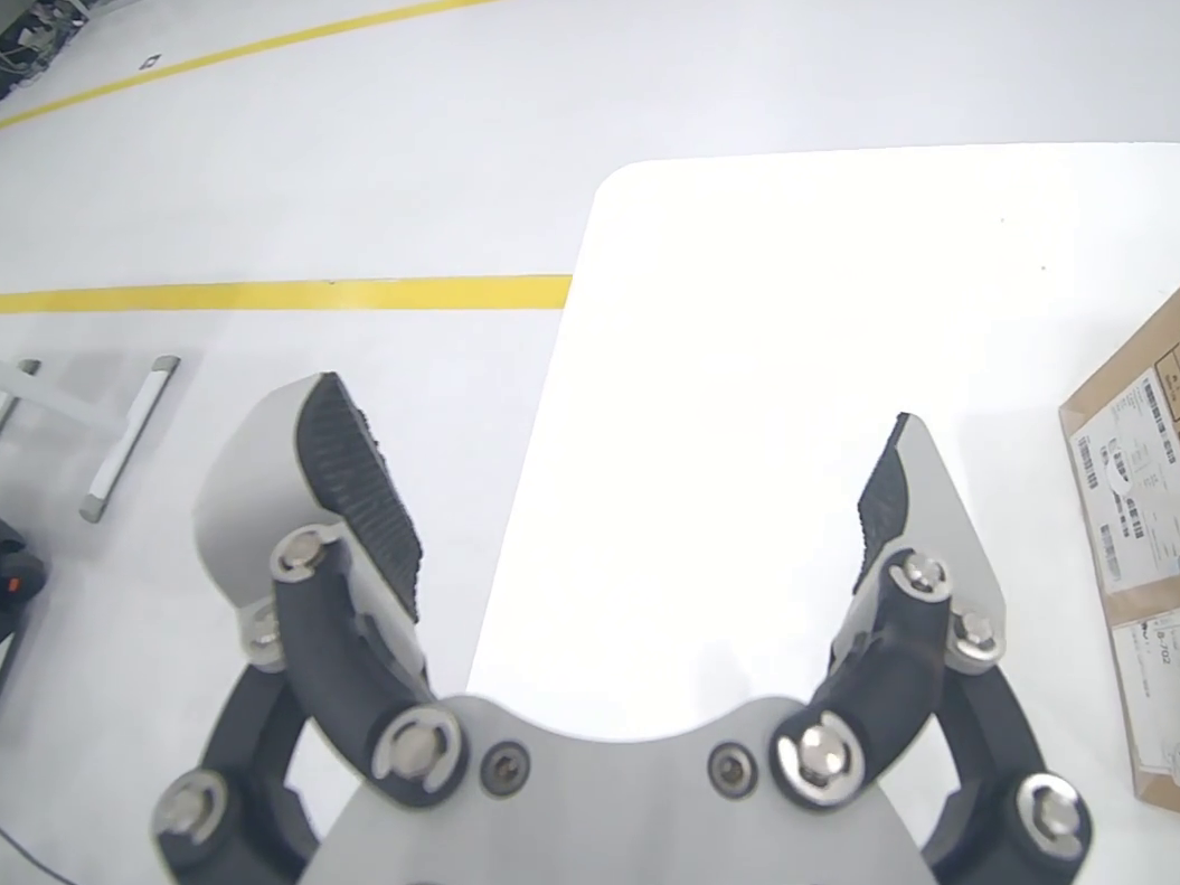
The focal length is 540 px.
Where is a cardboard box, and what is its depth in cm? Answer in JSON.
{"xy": [1178, 430], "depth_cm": 24.2}
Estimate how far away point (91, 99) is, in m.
2.477
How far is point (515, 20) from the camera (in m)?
1.884
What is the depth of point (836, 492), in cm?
36.8
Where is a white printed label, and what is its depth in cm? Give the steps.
Position in the image: (1149, 533)
Edge pixels: (1110, 404), (1162, 579)
Size in the image = sqrt((1162 - 1110)**2 + (579 - 404)**2) = 183 px
Physical size ~ 9.7 cm
Depth = focal length * physical size / size in the image = 540 * 9.7 / 183 = 28.6 cm
